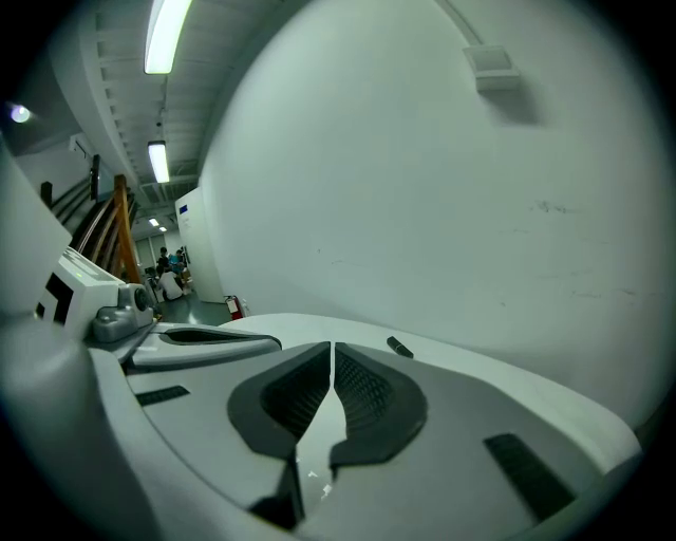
Depth to the point at <200, 168>, please. Measure in m. No need to be exact.
1.84 metres
Depth to the point at <321, 245>, please. Measure in m. No need to be exact.
0.52 metres
Depth to the point at <389, 265>, please. Measure in m. No need to be exact.
0.39 metres
Depth to the point at <414, 175>, please. Measure in m. No need to be exact.
0.29 metres
Depth to the point at <224, 167>, please. Measure in m. No need to be exact.
1.01 metres
Depth to the point at <214, 201>, please. Measure in m. No need to be exact.
1.38 metres
